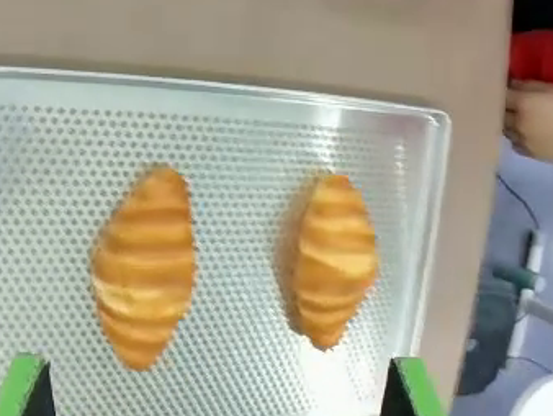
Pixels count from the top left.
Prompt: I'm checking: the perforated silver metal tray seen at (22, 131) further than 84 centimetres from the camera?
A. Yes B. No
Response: B

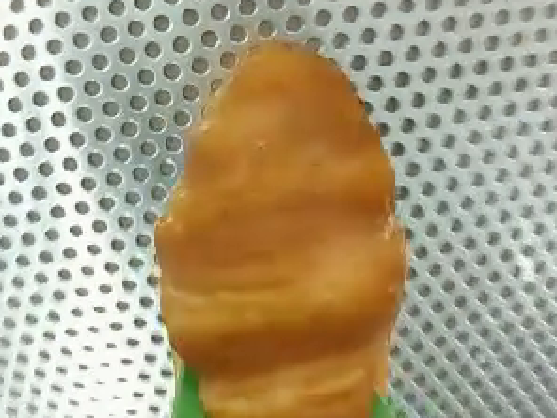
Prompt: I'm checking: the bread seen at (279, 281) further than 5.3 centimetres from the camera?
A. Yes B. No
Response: A

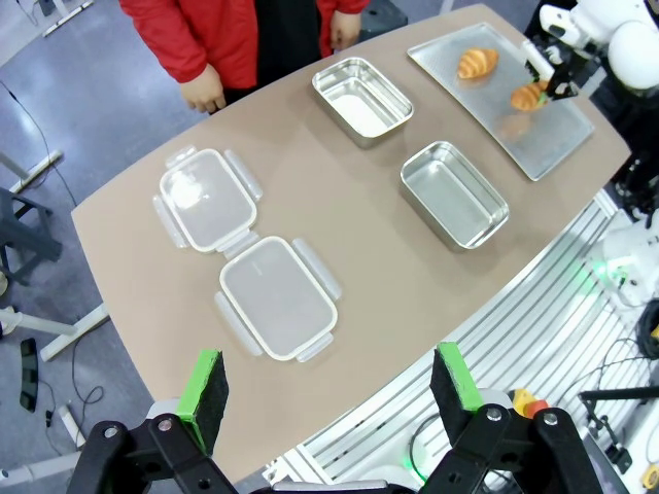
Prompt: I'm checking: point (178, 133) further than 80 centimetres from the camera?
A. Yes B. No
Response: A

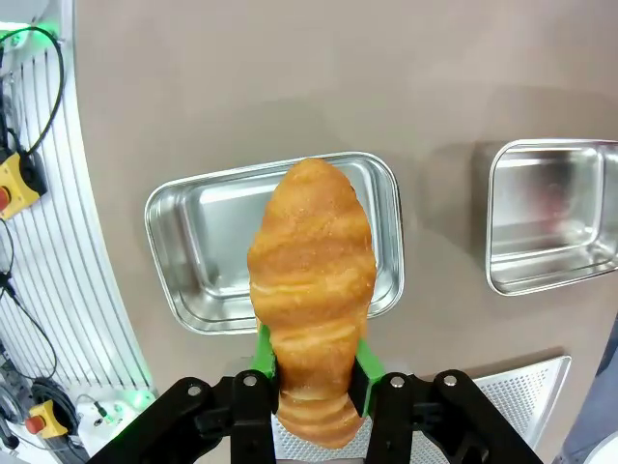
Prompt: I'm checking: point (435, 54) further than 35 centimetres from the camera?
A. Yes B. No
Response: B

